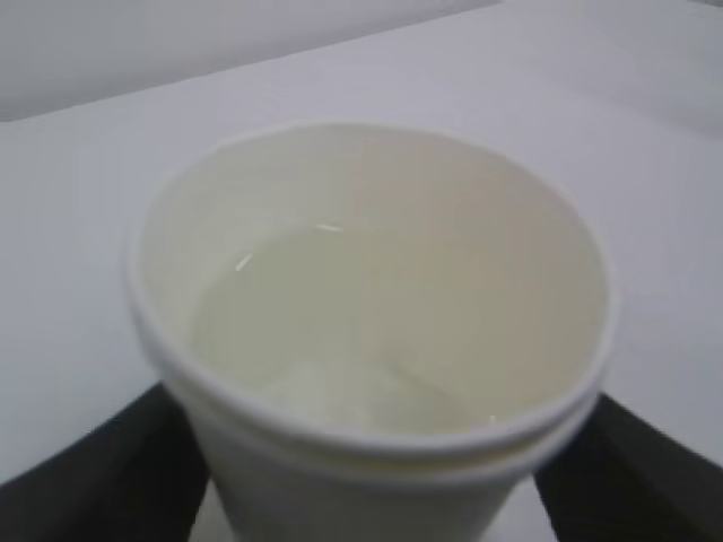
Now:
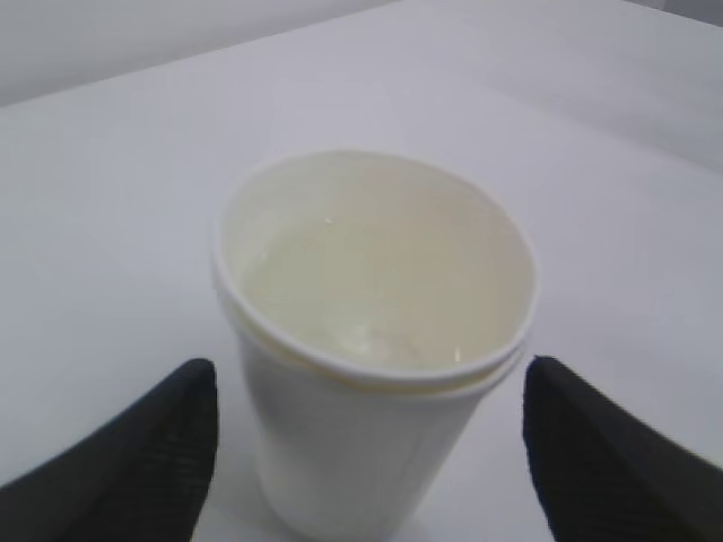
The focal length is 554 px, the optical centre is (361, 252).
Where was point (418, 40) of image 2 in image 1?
[490, 41]
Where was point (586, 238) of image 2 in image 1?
[694, 251]
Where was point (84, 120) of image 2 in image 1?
[134, 115]
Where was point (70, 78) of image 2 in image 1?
[126, 75]
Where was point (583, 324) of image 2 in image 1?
[696, 354]
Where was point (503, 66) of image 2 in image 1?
[585, 66]
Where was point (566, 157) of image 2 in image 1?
[663, 160]
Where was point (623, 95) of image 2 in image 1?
out of view
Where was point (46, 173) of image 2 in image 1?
[88, 165]
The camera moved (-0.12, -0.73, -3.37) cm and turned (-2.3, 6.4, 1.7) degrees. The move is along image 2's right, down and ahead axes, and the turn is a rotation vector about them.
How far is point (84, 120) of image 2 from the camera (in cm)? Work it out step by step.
Match in image 1: (134, 115)
Lens distortion: small
Corrected for the turn = (134, 115) rotated by (2.3, -6.4, -1.7) degrees = (50, 91)
Shift in x = 50 - 84 = -34 px
Pixels from centre = 50 - 361 = -311 px
Depth = (focal length · move right - pixels from centre · move ahead) / shift = (554 · (-0.12) - (-311) · (-3.37)) / (-34) = (-66.48 - 1048.07) / (-34) = -1114.55 / (-34) = 32.8 cm
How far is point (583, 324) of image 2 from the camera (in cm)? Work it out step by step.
Match in image 1: (696, 354)
Lens distortion: small
Corrected for the turn = (696, 354) rotated by (2.3, -6.4, -1.7) degrees = (617, 318)
Shift in x = 617 - 583 = 34 px
Pixels from centre = 617 - 361 = 256 px
Depth = (focal length · move right - pixels from centre · move ahead) / shift = (554 · (-0.12) - 256 · (-3.37)) / 34 = (-66.48 - (-862.72)) / 34 = 796.24 / 34 = 23.4 cm
